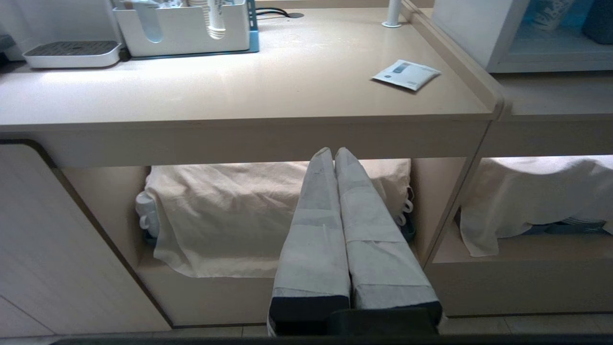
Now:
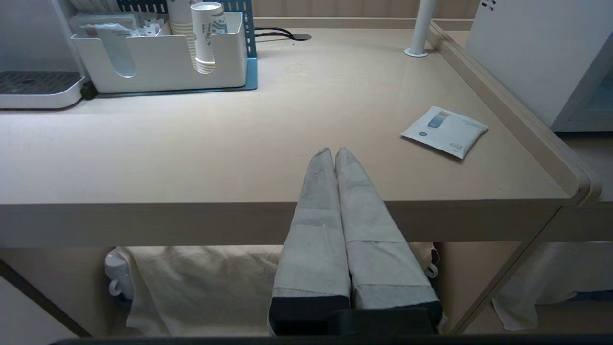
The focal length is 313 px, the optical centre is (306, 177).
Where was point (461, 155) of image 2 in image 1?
[415, 88]
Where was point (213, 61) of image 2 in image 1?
[224, 28]
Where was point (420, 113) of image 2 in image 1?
[388, 64]
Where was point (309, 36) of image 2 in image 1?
[302, 14]
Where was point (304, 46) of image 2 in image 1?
[297, 21]
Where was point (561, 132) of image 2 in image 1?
[494, 73]
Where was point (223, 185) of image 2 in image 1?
[236, 109]
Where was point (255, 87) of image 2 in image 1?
[257, 50]
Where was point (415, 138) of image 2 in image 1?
[381, 79]
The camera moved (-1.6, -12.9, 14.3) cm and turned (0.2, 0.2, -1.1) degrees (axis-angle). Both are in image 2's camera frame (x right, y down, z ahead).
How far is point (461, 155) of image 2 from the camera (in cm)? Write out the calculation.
In image 1: (415, 88)
Lens distortion: small
With the camera's turn undone = (415, 88) rotated by (-0.2, -0.2, 1.1) degrees = (415, 91)
Parallax in y = 91 - 155 = -64 px
Pixels from centre = 91 - 177 = -86 px
Depth = (focal length × move down - pixels from centre × move ahead) / parallax = (313 × (-12.9) - (-86) × 14.3) / (-64) = (-4037.7 - (-1229.8)) / (-64) = -2807.9 / (-64) = 43.9 cm
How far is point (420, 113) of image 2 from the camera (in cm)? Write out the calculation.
In image 1: (388, 64)
Lens distortion: small
With the camera's turn undone = (388, 64) rotated by (-0.2, -0.2, 1.1) degrees = (389, 67)
Parallax in y = 67 - 113 = -46 px
Pixels from centre = 67 - 177 = -110 px
Depth = (focal length × move down - pixels from centre × move ahead) / parallax = (313 × (-12.9) - (-110) × 14.3) / (-46) = (-4037.7 - (-1573)) / (-46) = -2464.7 / (-46) = 53.6 cm
